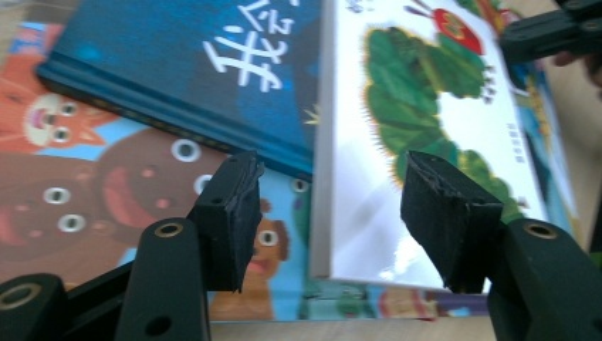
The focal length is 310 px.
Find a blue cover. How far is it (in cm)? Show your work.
Position in the image: (202, 66)
Edges: (40, 77), (315, 88)
Apparent size = sqrt((315 - 40)**2 + (88 - 77)**2) = 275 px
Physical size ~ 10.1 cm
Depth = focal length * physical size / apparent size = 310 * 10.1 / 275 = 11.4 cm
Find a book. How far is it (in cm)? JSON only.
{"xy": [420, 94], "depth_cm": 15.5}
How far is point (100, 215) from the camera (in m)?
0.098
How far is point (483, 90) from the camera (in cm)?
18.1
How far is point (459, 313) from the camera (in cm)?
14.7
